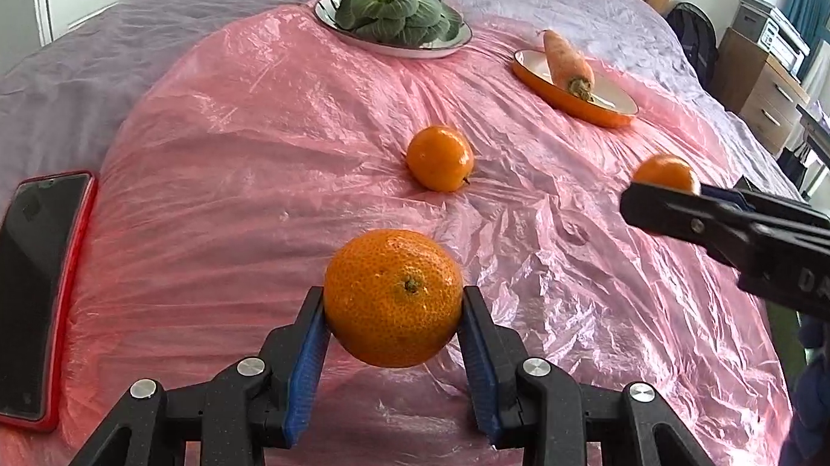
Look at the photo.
Query: Please work out how wide the big orange at 393,287 is.
Result: approximately 3.9 cm
Query: For the pink plastic sheet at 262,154 and the big orange at 393,287, which is farther from the camera?
Result: the pink plastic sheet
Query: Between the orange dish and the red case, which is further from where the shot was taken?
Result: the orange dish
Query: distance the orange dish at 527,70 and the carrot at 571,72
Result: approximately 5.0 cm
